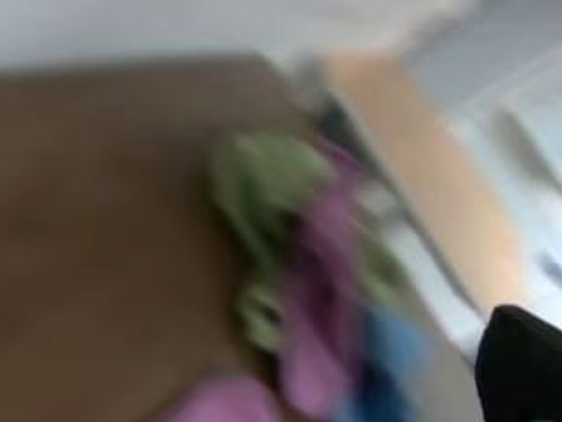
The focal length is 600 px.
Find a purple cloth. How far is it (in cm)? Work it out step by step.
Pixel: (325, 295)
Opposite edges: (317, 419), (328, 145)
Size in the image = √((328 - 317)² + (419 - 145)²) = 274 px
Real size ≈ 26.7 cm
Depth = focal length × real size / size in the image = 600 × 26.7 / 274 = 58.5 cm
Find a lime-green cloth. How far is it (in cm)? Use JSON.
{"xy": [272, 170], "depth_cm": 59.1}
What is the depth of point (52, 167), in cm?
42.2
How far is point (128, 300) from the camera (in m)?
0.41
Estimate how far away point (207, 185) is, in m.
0.59
